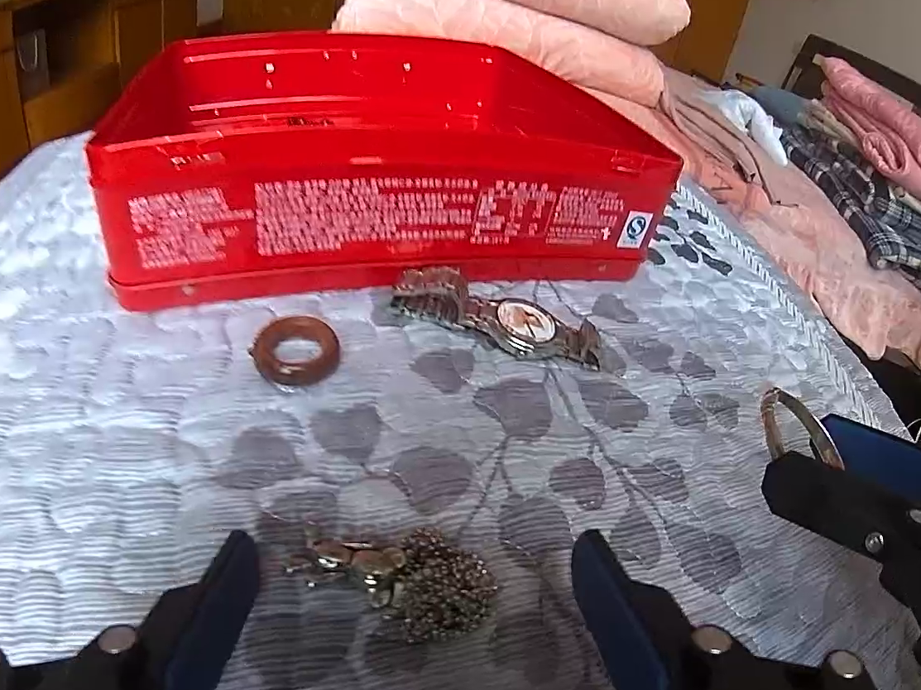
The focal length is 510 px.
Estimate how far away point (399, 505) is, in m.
0.142
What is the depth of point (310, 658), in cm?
11.1
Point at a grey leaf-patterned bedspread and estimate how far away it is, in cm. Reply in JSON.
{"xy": [42, 456], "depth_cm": 13.0}
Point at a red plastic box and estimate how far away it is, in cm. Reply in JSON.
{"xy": [277, 161], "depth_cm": 14.7}
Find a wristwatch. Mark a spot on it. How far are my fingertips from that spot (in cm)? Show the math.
Where the fingertips would meet: pixel (415, 545), depth ≈ 13.1 cm
Wristwatch: pixel (438, 295), depth ≈ 18.9 cm
Forward = object depth - fingertip depth = 18.9 - 13.1 = 5.8 cm
Right of the fingertips ≈ 0.8 cm
Down from the fingertips ≈ -7.9 cm
Straight-line distance = sqrt(forward^2 + right^2 + down^2) = sqrt(5.8^2 + 0.8^2 + (-7.9)^2) = 9.8 cm
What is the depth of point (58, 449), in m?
0.133
